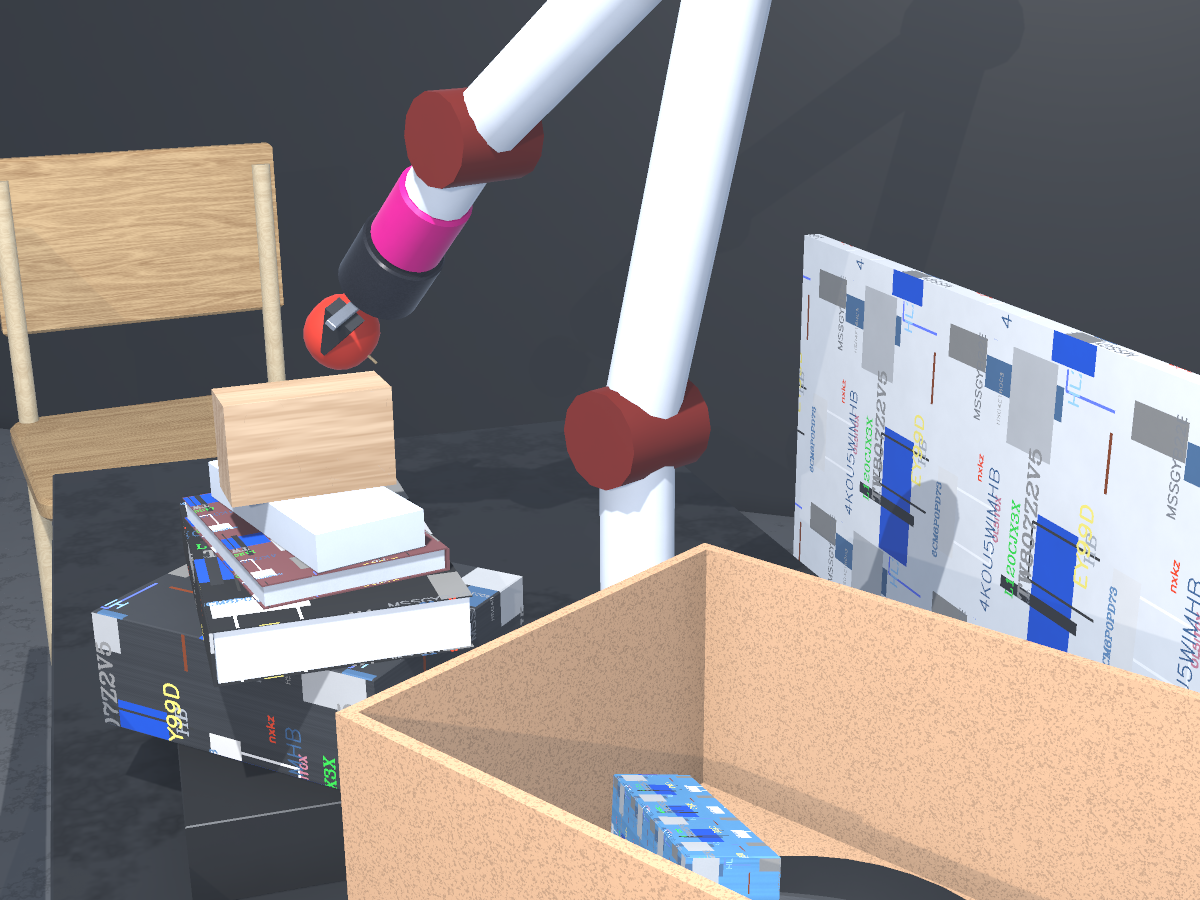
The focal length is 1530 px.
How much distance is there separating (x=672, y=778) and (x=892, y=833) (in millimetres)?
148

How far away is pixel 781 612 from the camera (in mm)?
935

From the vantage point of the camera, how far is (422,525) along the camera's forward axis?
3.051 ft

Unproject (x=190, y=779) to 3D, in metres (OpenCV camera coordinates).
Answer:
(-0.248, 0.200, 0.926)

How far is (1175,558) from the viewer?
1.260 meters

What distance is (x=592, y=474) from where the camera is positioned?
1.102 meters

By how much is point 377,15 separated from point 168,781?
2.415 meters

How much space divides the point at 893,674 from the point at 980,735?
0.061 metres

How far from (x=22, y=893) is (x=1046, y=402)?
139.6 cm

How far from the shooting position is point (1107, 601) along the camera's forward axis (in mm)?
1354

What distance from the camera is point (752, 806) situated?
0.988 metres

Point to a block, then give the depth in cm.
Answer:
(304,437), 93.6 cm

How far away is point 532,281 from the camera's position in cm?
322.4

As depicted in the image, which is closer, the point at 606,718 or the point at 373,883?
the point at 373,883

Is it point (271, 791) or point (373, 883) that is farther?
point (271, 791)

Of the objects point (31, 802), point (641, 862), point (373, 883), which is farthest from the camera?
point (31, 802)

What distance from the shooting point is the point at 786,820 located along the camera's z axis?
971mm

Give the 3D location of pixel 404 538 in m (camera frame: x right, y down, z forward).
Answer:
(-0.118, 0.054, 0.925)
